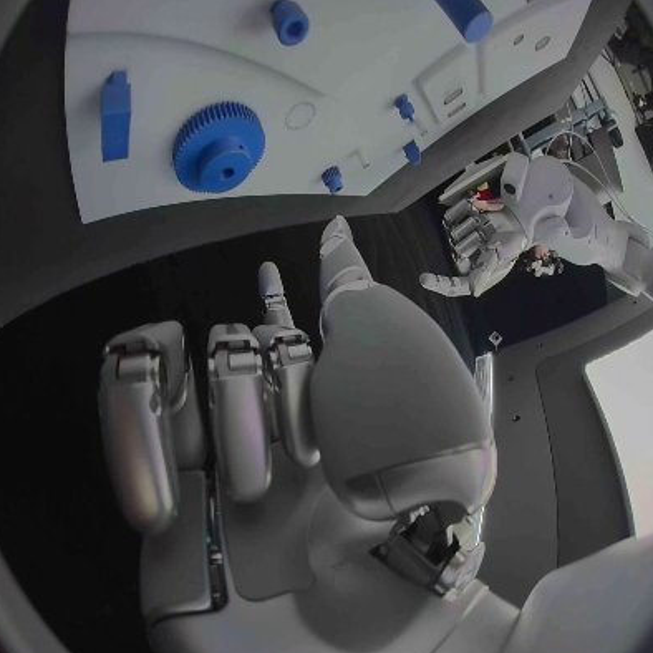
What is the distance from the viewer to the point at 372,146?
8.51 inches

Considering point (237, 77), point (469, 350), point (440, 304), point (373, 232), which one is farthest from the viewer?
point (469, 350)

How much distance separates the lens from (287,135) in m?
0.142

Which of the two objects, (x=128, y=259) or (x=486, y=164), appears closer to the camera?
(x=128, y=259)

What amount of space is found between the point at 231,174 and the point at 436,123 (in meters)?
0.263

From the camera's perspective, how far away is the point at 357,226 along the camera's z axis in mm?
954

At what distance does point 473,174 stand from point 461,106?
1.648m

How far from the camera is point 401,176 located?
1.245 feet

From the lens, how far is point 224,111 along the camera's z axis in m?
0.091

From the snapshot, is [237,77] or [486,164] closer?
[237,77]

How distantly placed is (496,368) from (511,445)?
116.6 centimetres

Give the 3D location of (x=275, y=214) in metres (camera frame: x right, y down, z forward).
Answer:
(-0.066, -0.116, 0.270)

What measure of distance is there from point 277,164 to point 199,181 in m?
0.083

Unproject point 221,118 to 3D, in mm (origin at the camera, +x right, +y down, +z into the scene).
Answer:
(-57, -88, 90)

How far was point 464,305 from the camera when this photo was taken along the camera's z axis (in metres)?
2.710

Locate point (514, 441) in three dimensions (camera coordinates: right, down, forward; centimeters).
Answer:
(155.7, 80.7, 138.9)

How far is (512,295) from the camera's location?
236.0cm

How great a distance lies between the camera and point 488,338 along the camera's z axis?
8.585 feet

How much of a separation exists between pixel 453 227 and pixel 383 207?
12.73 inches

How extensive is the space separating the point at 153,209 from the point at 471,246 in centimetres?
35.8

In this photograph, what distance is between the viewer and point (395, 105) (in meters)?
0.157

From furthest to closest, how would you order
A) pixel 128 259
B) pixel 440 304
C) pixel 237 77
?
pixel 440 304 > pixel 128 259 > pixel 237 77

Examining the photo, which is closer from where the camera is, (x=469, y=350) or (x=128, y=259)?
(x=128, y=259)
